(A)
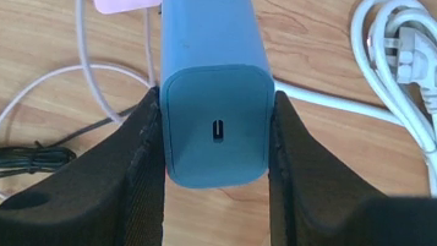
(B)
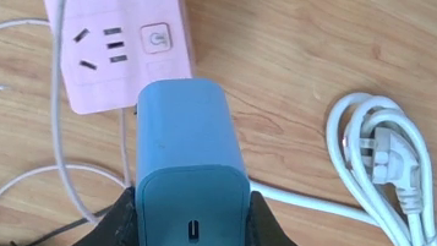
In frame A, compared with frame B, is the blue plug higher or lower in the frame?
Higher.
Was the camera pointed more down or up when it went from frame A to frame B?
Up.
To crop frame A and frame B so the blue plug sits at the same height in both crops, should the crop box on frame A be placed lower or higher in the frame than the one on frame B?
Higher.
